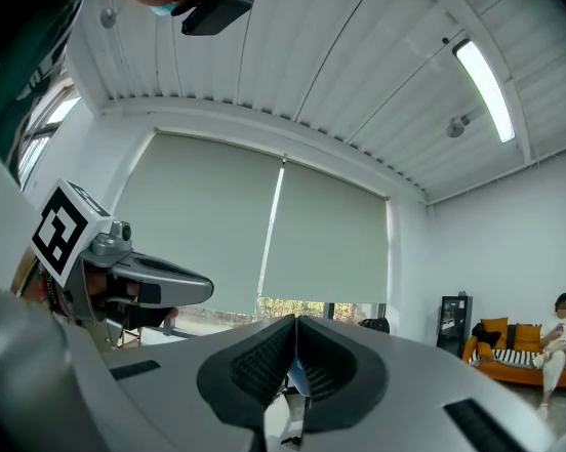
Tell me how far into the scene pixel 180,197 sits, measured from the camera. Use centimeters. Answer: 160.2
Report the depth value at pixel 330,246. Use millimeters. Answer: 1916
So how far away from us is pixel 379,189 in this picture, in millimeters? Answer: 2329
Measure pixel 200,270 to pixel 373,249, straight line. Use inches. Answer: 92.0
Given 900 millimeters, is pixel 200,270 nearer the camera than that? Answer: no
